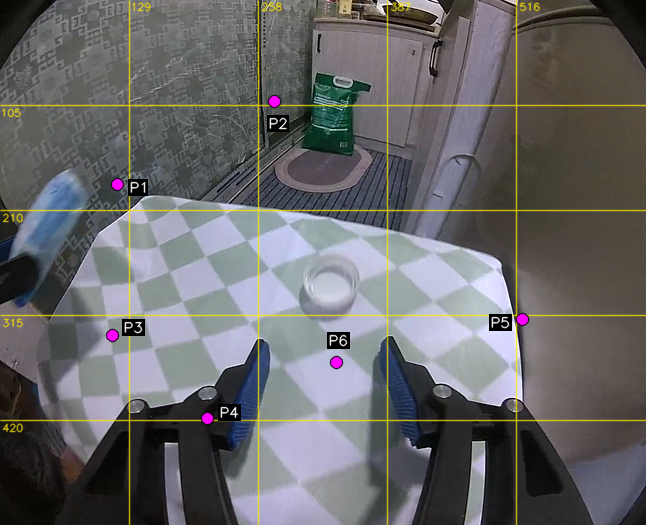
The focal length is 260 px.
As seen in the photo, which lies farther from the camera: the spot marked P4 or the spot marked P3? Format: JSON {"answer": "spot marked P3"}
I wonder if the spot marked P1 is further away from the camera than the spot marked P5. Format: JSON {"answer": true}
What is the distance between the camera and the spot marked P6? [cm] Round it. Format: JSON {"answer_cm": 12}
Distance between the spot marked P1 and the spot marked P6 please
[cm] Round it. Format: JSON {"answer_cm": 60}
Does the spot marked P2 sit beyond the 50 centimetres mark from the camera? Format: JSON {"answer": true}
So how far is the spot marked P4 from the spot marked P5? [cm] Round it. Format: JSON {"answer_cm": 18}
